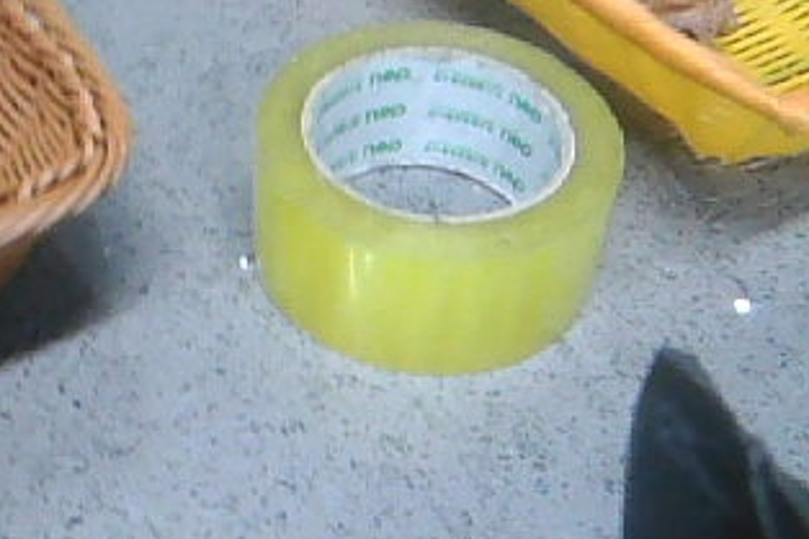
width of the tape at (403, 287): 10 cm
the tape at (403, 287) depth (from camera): 34 cm
